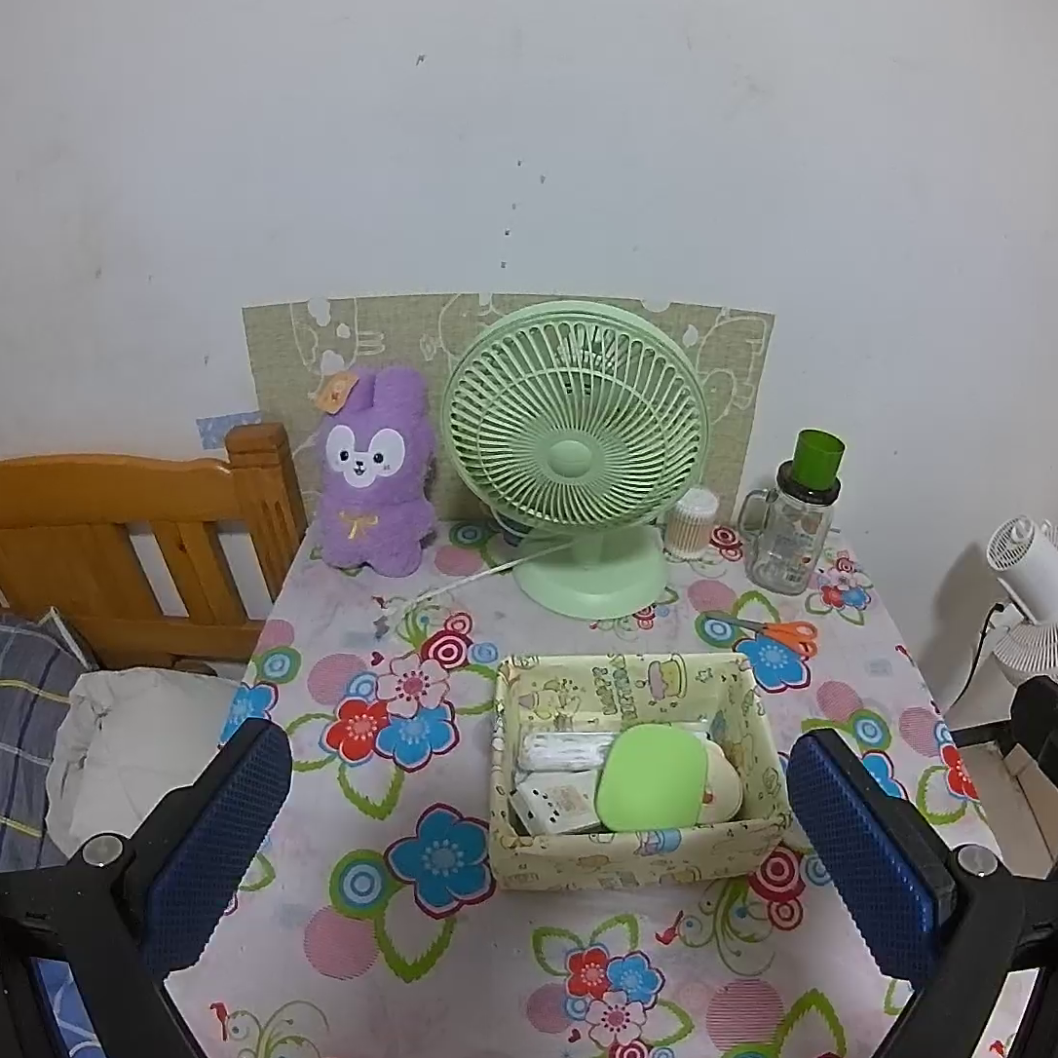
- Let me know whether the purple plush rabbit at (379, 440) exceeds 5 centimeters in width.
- Yes.
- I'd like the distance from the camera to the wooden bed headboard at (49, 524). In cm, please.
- Roughly 69.1 centimeters.
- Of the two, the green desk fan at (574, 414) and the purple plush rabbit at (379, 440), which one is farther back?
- The purple plush rabbit.
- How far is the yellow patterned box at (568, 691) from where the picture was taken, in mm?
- Roughly 462 millimeters.
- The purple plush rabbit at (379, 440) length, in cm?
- Roughly 22.0 centimeters.
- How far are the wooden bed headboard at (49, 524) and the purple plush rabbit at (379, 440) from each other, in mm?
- Roughly 589 millimeters.
